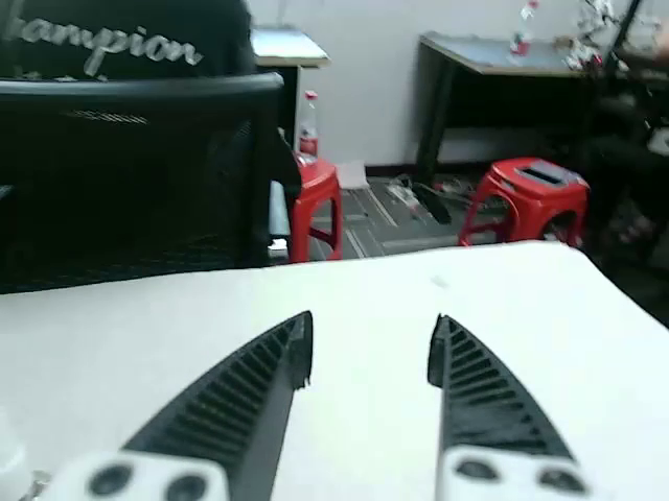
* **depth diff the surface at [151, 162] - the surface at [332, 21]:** -1.41 m
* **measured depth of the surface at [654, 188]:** 1.55 m
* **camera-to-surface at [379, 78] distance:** 2.12 m
